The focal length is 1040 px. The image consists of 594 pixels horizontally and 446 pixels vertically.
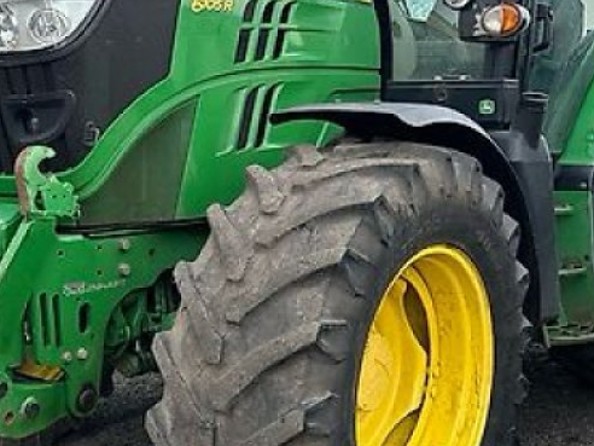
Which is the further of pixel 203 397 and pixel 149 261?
pixel 149 261

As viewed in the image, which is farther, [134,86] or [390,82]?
[390,82]

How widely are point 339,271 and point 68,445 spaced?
1900 millimetres

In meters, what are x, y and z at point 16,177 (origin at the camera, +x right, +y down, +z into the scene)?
(-0.72, -0.12, 2.67)

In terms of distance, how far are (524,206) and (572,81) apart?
91 cm

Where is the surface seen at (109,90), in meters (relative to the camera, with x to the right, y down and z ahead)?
(-0.50, -0.35, 2.75)

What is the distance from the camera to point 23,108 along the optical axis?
2.80 meters

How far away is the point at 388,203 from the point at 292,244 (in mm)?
285

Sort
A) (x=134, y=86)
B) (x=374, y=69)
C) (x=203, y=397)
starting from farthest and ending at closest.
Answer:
(x=374, y=69) → (x=134, y=86) → (x=203, y=397)

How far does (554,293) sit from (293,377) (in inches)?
54.2

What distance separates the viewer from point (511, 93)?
3.46 m

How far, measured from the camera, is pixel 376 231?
8.17 ft

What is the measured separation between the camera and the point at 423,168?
2679 mm

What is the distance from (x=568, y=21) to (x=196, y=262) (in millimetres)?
2159

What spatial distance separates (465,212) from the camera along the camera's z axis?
2805 millimetres

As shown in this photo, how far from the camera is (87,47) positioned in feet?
8.85

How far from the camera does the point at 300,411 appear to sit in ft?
7.49

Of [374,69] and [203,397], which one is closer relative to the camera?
[203,397]

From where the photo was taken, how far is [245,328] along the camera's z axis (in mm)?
2329

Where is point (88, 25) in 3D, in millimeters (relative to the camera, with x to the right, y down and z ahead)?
(-545, -515, 2702)

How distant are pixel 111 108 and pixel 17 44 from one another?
0.99ft

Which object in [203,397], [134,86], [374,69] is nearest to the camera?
[203,397]

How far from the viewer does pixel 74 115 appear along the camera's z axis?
2.74m
